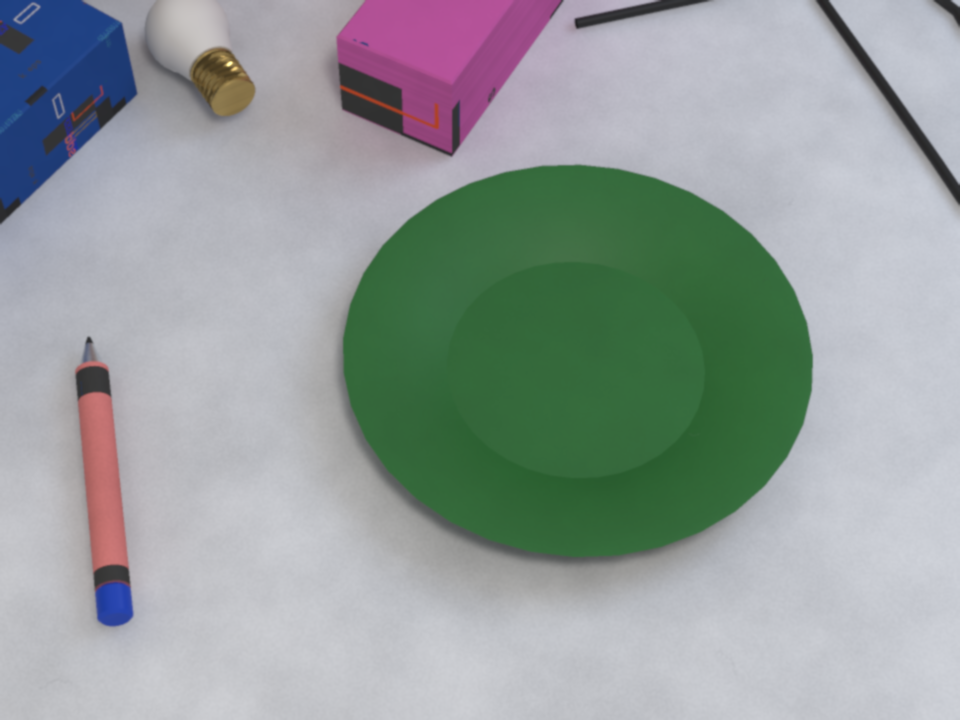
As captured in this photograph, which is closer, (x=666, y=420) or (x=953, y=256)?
(x=666, y=420)

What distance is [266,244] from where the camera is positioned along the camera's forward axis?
0.590 meters

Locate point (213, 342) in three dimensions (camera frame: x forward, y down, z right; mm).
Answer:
(569, -6, -84)

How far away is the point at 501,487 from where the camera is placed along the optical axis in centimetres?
53.0

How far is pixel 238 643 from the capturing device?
0.513 m

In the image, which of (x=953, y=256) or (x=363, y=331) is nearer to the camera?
(x=363, y=331)

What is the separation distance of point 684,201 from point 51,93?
0.678ft

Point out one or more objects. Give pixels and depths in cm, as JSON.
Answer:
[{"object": "plate", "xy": [577, 360], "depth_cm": 56.2}]

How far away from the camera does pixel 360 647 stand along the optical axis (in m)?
0.513

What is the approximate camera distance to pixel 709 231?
0.579m

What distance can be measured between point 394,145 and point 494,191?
0.048 metres

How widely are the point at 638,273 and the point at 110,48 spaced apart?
189 millimetres

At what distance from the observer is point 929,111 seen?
24.61 inches

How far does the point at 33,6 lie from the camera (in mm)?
597

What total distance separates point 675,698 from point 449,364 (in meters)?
0.126

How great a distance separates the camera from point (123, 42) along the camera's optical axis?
601 millimetres

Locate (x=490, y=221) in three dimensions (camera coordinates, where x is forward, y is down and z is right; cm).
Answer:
(58.2, -4.5, 0.3)

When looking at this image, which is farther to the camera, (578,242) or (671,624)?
(578,242)
